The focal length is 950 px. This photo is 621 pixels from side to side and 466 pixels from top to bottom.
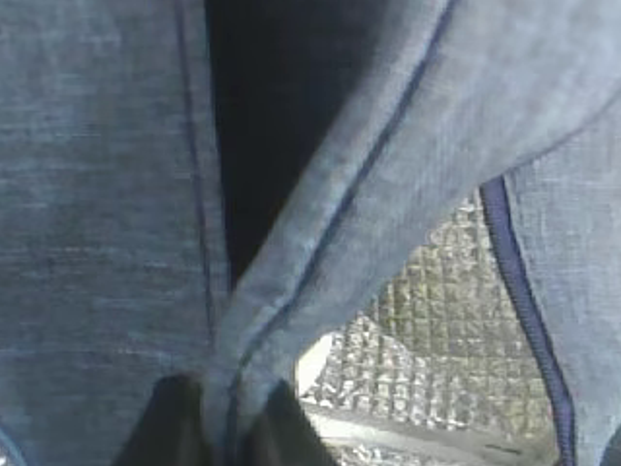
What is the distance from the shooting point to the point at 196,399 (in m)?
0.109

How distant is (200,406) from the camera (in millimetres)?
105

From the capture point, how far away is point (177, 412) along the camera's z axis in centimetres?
10.5

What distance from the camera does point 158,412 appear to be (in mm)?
105
